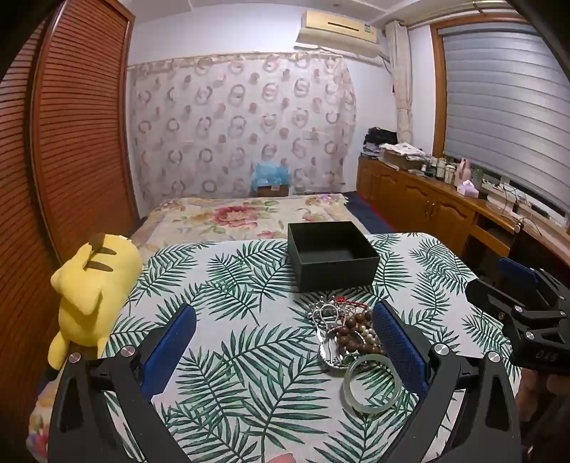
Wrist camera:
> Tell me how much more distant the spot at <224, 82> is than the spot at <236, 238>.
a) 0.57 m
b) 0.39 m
a
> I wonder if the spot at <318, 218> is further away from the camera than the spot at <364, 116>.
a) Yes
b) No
b
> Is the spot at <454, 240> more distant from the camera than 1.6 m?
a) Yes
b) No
b
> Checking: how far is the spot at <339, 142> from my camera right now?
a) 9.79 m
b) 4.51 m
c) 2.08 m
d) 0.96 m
c
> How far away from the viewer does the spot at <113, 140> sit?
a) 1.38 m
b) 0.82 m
b
